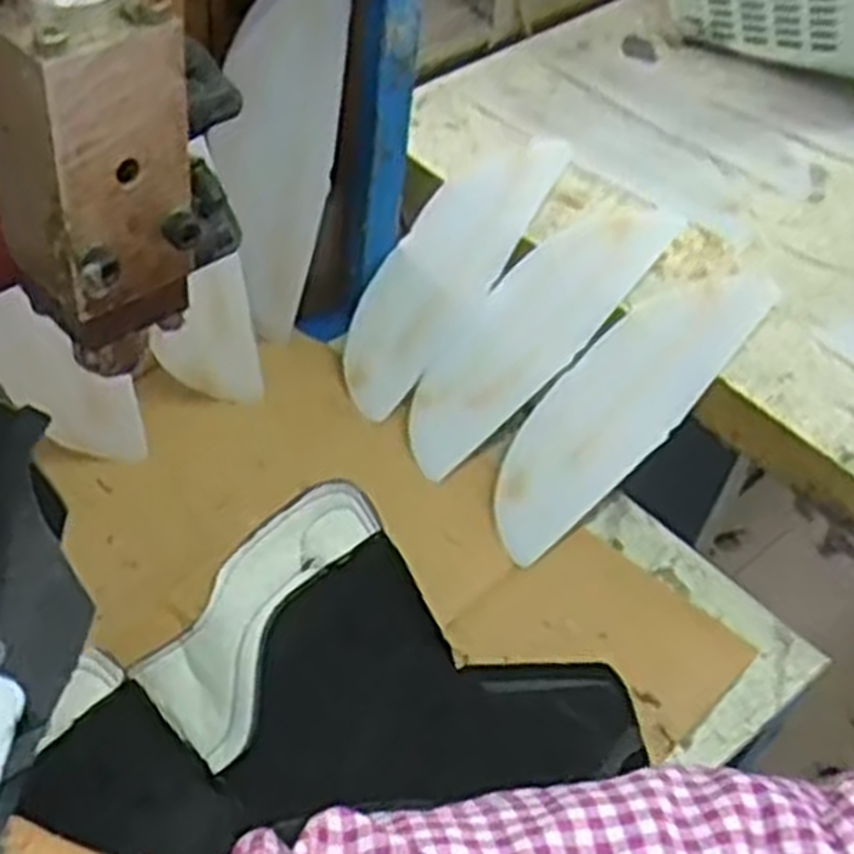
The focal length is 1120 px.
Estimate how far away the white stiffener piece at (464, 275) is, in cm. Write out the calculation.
Opposite edges: (557, 140), (357, 408)
Physical size: about 22.1 cm
Size in pixels = sqrt((557 - 357)^2 + (408 - 140)^2) = 334 px
Distance from the camera = focal length * physical size / size in pixels = 1120 * 22.1 / 334 = 74.1 cm
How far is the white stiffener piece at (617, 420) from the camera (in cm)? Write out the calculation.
Opposite edges: (497, 536), (763, 279)
Physical size: about 22.1 cm
Size in pixels = sqrt((763 - 497)^2 + (536 - 279)^2) = 370 px
Distance from the camera = focal length * physical size / size in pixels = 1120 * 22.1 / 370 = 66.9 cm
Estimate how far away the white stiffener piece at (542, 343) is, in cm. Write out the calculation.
Opposite edges: (650, 211), (424, 477)
Physical size: about 21.9 cm
Size in pixels = sqrt((650 - 424)^2 + (477 - 211)^2) = 349 px
Distance from the camera = focal length * physical size / size in pixels = 1120 * 21.9 / 349 = 70.3 cm
